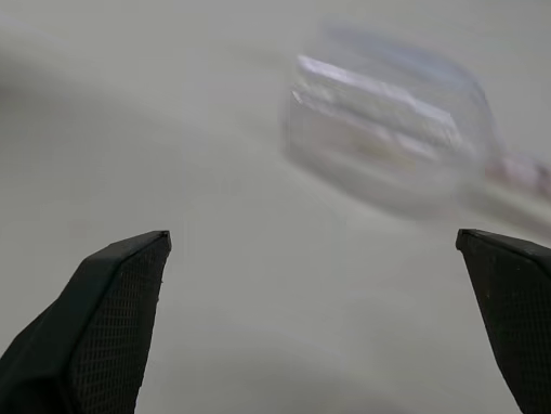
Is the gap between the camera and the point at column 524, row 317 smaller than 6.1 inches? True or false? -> True
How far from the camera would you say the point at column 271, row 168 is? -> About 9 inches.
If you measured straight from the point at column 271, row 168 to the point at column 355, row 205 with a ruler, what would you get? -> Around 2 inches.
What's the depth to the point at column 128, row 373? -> That's 3 inches.
